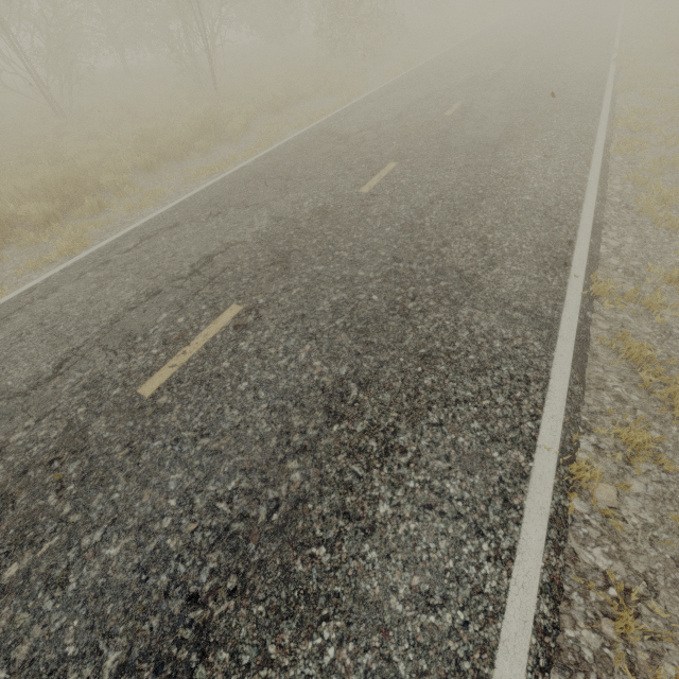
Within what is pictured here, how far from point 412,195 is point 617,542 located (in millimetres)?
5446

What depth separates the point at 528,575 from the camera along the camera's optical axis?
7.54 feet

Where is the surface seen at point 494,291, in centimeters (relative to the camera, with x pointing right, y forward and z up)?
(193, 421, 60)

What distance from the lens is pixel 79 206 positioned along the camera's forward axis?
7668mm

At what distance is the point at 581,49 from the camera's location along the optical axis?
13.9 meters

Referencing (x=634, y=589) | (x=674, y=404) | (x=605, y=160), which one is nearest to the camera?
(x=634, y=589)

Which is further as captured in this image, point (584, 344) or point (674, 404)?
point (584, 344)

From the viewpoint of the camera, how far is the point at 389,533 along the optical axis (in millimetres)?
2490

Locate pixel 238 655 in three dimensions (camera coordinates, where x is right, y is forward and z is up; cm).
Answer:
(-62, 208, -194)

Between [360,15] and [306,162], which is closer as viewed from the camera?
[306,162]

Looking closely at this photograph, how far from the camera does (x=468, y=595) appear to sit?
223 centimetres

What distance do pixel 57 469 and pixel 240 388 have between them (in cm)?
167

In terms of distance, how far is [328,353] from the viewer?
12.0 feet

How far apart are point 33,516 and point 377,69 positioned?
778 inches

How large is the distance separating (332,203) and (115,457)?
5.02 m

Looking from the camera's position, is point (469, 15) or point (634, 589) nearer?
point (634, 589)

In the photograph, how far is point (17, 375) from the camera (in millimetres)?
3855

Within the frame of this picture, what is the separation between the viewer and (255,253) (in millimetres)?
5172

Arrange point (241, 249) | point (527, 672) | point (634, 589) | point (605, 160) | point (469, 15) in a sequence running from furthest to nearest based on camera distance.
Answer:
point (469, 15) → point (605, 160) → point (241, 249) → point (634, 589) → point (527, 672)

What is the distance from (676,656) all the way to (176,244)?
6924 millimetres

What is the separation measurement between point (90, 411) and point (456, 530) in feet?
11.6

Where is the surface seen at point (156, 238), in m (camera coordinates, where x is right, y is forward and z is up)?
(-3.19, 5.91, 1.76)

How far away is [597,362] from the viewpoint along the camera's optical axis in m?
3.57
